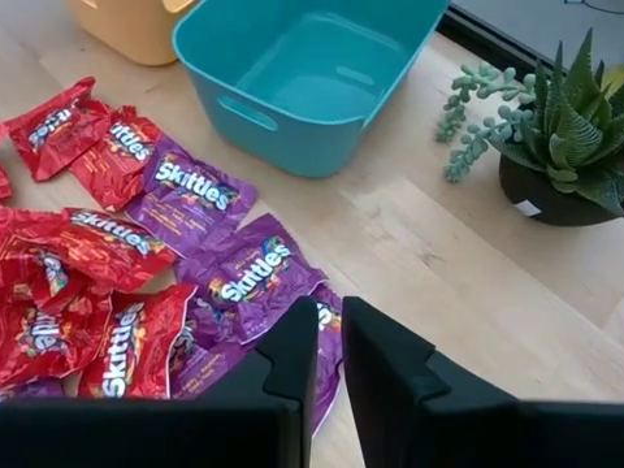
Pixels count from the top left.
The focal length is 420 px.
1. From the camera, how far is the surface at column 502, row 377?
Around 26.4 cm
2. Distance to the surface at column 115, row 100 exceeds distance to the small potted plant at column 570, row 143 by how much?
Around 11.4 cm
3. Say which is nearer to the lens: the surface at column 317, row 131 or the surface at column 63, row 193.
The surface at column 317, row 131
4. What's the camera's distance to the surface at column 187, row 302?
Around 24.0 cm
